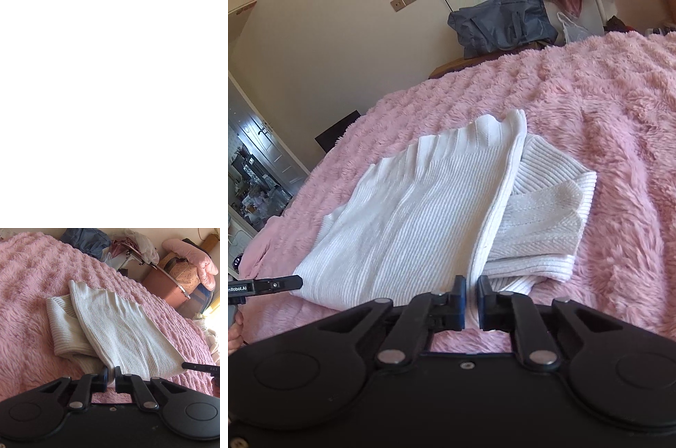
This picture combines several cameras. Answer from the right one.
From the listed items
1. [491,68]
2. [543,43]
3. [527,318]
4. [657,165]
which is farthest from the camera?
[543,43]

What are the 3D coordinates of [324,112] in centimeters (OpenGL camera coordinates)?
(-120.2, 101.9, -200.9)

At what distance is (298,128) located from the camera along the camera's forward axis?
2216 mm

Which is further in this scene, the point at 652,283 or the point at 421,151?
the point at 421,151

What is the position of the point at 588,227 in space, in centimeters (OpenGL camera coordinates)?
(11.5, -0.3, -19.6)

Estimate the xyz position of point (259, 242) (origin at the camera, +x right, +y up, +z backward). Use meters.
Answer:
(-0.631, -0.061, -0.662)

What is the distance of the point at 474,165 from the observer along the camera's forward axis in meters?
0.311

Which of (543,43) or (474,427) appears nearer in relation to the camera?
(474,427)

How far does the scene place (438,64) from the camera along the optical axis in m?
1.472

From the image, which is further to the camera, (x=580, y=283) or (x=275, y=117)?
(x=275, y=117)

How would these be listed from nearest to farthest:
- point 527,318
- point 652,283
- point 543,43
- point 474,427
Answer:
1. point 474,427
2. point 527,318
3. point 652,283
4. point 543,43

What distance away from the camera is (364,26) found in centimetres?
133.3

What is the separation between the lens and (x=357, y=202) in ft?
1.349

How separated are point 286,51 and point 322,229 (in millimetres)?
2262

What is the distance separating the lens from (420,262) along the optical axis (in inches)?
8.61

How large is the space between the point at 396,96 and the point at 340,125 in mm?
1488

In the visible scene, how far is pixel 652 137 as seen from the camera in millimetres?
208

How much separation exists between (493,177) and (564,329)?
0.208 m

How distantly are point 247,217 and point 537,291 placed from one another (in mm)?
5270

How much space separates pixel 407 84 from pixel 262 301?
1700mm

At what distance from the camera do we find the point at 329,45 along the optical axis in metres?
1.475

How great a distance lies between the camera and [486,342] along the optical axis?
0.180 metres

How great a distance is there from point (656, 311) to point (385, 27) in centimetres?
193.6
